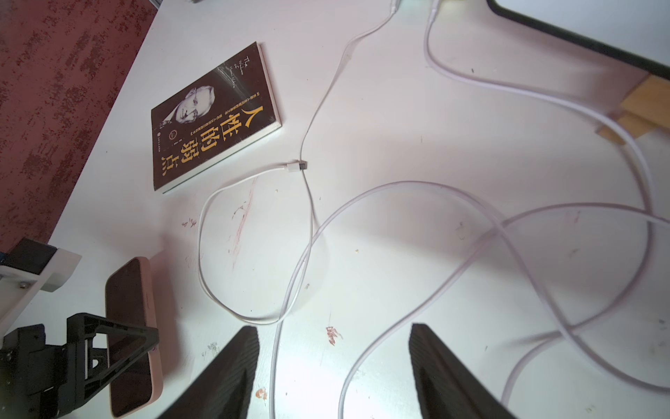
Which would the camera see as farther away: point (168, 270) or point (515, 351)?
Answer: point (168, 270)
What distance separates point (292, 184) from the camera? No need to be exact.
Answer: ~0.29 m
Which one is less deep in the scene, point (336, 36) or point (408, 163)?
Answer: point (408, 163)
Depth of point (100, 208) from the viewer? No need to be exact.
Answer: ~0.39 m
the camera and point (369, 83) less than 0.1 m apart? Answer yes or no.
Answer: no
